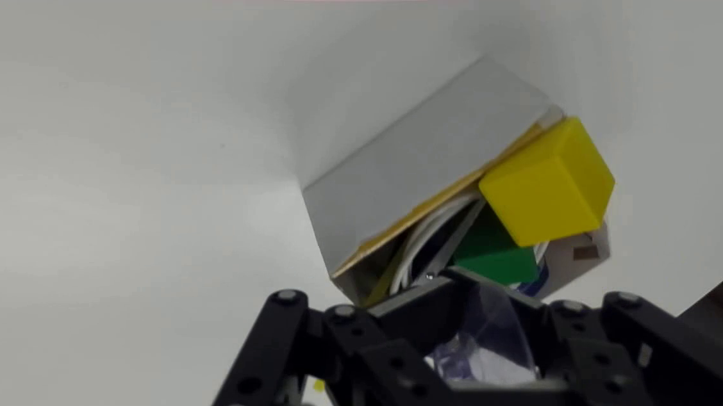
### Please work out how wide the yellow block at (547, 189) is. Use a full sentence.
The physical width of the yellow block at (547, 189) comes out to 6.6cm.

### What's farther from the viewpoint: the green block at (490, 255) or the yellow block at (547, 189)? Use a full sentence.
Given the green block at (490, 255) and the yellow block at (547, 189), the farther one from the lens is the green block.

